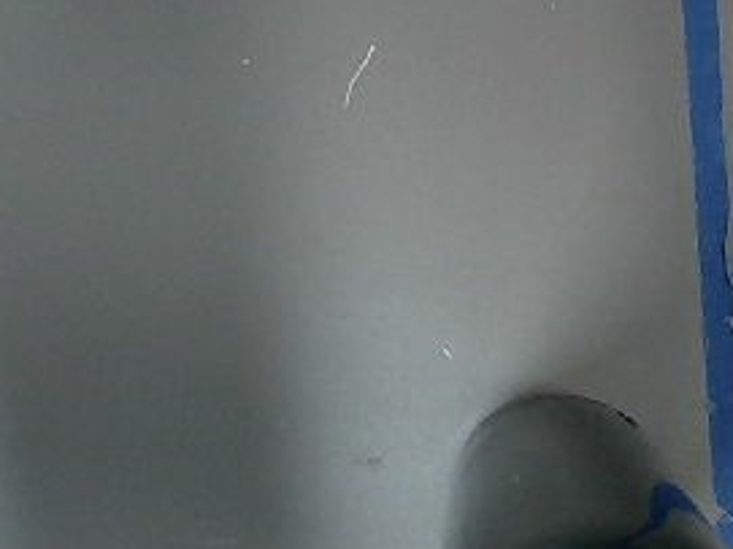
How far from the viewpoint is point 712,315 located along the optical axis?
0.363 meters

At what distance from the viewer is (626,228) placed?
0.363 meters

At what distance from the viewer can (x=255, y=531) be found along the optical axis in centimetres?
38.4

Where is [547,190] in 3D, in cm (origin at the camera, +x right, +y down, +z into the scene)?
(5.3, -2.5, 36.4)

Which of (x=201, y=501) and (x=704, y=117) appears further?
(x=201, y=501)

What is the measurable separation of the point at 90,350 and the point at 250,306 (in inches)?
1.94

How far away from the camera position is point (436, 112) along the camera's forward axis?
1.195 feet

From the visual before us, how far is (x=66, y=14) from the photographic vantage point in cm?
37.1

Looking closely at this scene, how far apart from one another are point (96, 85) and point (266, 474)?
123mm

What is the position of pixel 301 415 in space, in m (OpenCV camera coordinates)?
(-0.019, 0.042, 0.379)

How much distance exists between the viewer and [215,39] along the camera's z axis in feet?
1.206

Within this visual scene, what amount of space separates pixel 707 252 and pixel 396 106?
0.100 meters

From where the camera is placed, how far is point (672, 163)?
1.179 ft

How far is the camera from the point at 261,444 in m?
0.381

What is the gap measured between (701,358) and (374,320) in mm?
98

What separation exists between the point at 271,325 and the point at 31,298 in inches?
2.78

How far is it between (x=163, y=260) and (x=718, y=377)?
16.8 centimetres

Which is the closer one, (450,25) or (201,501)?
(450,25)

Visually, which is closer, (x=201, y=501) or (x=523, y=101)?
(x=523, y=101)

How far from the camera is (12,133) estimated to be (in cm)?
37.6

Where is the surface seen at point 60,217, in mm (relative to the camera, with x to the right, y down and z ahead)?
(-88, -16, 378)
